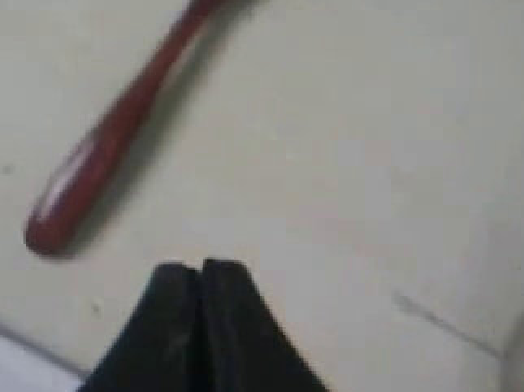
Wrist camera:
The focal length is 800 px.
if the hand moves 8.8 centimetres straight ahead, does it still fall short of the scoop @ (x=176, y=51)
yep
